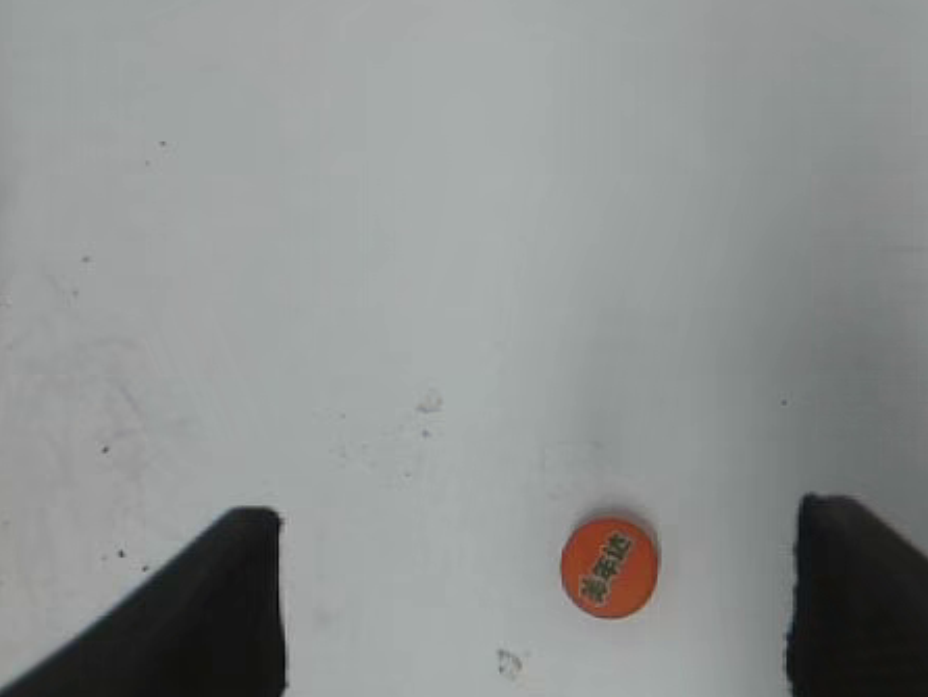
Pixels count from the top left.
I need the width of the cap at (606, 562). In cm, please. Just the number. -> 2.9
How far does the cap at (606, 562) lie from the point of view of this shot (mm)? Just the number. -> 298
